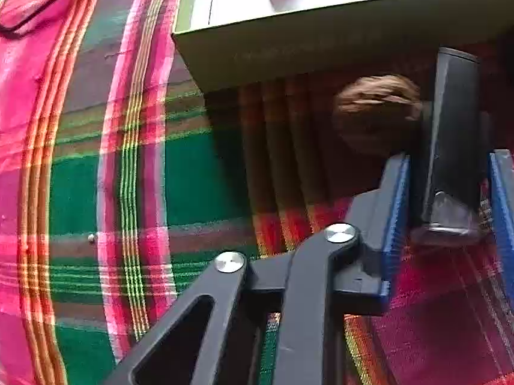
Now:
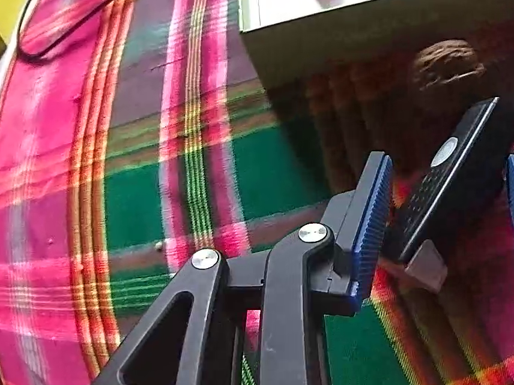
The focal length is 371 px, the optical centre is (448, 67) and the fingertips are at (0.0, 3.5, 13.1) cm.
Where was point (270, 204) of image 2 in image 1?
[191, 212]
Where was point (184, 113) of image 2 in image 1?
[127, 107]
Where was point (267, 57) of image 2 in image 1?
[203, 61]
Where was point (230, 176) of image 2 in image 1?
[159, 178]
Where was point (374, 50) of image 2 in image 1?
[323, 62]
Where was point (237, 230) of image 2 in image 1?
[160, 234]
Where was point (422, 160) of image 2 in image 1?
[341, 191]
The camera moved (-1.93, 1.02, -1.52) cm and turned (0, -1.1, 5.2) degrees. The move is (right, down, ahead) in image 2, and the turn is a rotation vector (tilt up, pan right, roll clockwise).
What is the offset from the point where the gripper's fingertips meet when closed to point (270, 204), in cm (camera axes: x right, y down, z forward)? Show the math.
Same point in image 1: (191, 212)
Lens distortion: too large to triangulate
Estimated depth ≈ 11.9 cm
Right of the camera ≈ -6.6 cm
Down from the camera ≈ 5.0 cm
From the fingertips = (right, down, depth) − fingertips = (-6.6, 5.0, 11.9) − (0.0, 3.5, 13.1) = (-6.6, 1.5, -1.2) cm
Between the fingers? no
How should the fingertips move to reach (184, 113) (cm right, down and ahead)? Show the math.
Same point in image 1: (127, 107)
Lens distortion: too large to triangulate
Estimated depth ≈ 13.7 cm
Right of the camera ≈ -12.1 cm
Down from the camera ≈ 2.1 cm
From the fingertips = (right, down, depth) − fingertips = (-12.1, 2.1, 13.7) − (0.0, 3.5, 13.1) = (-12.1, -1.4, 0.6) cm
Between the fingers? no
